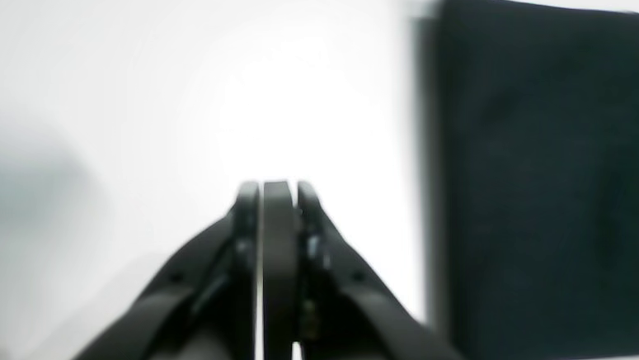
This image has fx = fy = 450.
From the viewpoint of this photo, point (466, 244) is 0.230 m away.
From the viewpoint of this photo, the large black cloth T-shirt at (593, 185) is 0.255 m away.
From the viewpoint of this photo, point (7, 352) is 0.154 m away.
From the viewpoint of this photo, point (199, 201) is 0.190 m away.
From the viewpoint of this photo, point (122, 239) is 0.176 m away.
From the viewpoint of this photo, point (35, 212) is 0.164 m away.
